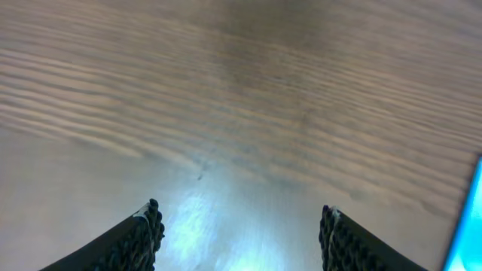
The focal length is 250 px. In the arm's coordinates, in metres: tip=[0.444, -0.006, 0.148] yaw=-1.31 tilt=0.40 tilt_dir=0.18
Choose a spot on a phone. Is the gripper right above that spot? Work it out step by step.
Phone: pixel (464, 258)
Where the gripper would land: (236, 159)
Gap right in the picture ≈ 0.245 m
Gap up in the picture ≈ -0.106 m
Picture right, in the arm's axes = (cos(yaw), sin(yaw)) = (cos(-1.31), sin(-1.31)) = (0.258, -0.966)
Picture up, in the arm's axes = (-sin(yaw), cos(yaw)) = (0.966, 0.258)
Move = gap right × picture right + gap up × picture up = 0.245 × (0.258, -0.966) + (-0.106) × (0.966, 0.258) = (-0.039, -0.264) m
Target = tip + move = (0.444, -0.006) + (-0.039, -0.264) = (0.405, -0.270) m
Distance to move = √((-0.039)² + (-0.264)²) = 0.267 m
Lined up (within 0.02 m)? 0.267 ≥ 0.02, so no
